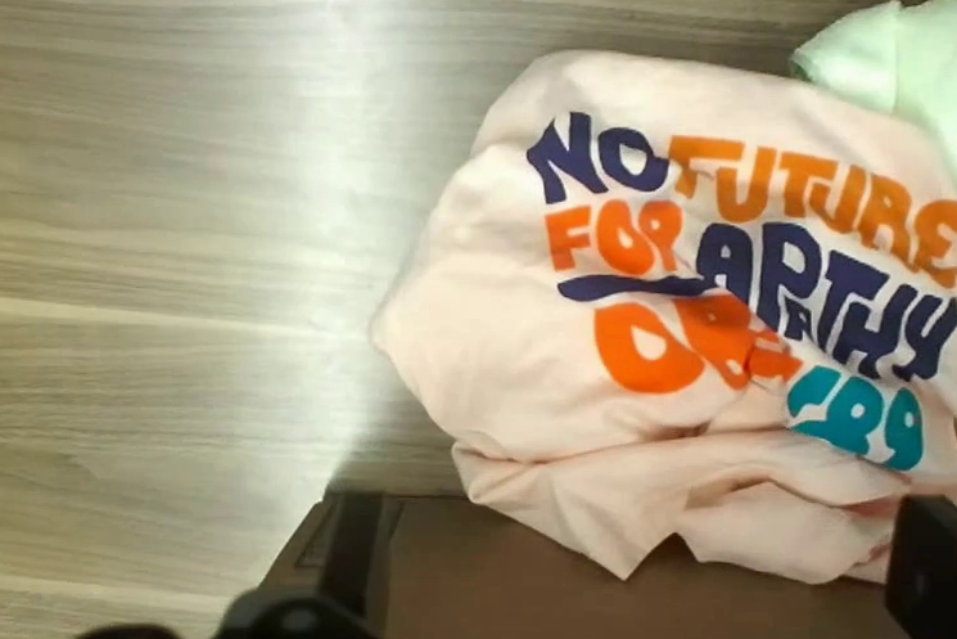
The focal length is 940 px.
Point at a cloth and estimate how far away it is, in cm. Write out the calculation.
Position in the image: (708, 322)
Opposite edges: (593, 559), (839, 101)
Size in the image = sqrt((839 - 593)^2 + (559 - 101)^2) = 520 px
Physical size: about 21.2 cm
Depth = focal length * physical size / size in the image = 940 * 21.2 / 520 = 38.3 cm
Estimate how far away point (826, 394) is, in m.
0.361
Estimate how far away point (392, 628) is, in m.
0.377
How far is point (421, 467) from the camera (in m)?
0.492
